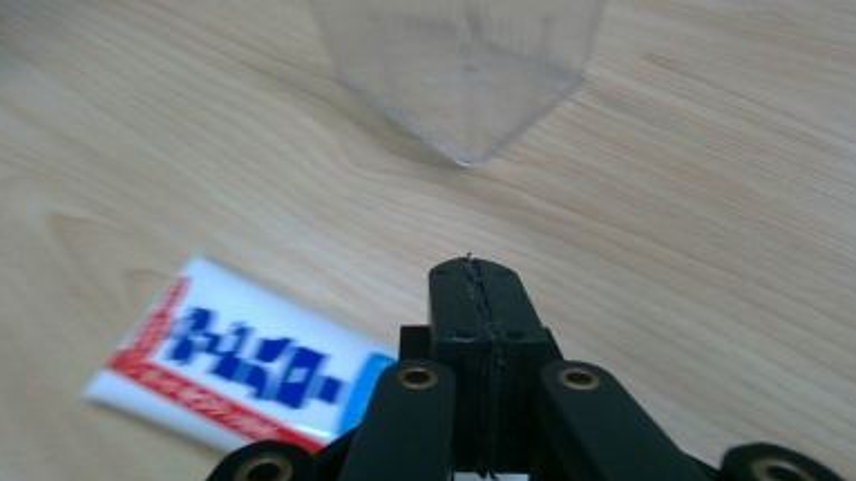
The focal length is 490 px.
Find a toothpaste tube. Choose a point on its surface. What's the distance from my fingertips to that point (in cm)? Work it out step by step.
Where the fingertips would meet: at (466, 296), depth ~ 11.2 cm
Toothpaste tube: at (233, 368), depth ~ 16.4 cm
Ahead = object depth - fingertip depth = 16.4 - 11.2 = 5.2 cm
Right of the fingertips ~ -7.5 cm
Down from the fingertips ~ 2.7 cm
Total distance = sqrt(ahead**2 + right**2 + down**2) = sqrt(5.2**2 + (-7.5)**2 + 2.7**2) = 9.5 cm
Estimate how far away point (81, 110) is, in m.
0.253
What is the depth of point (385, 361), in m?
0.162
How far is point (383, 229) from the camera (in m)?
0.194
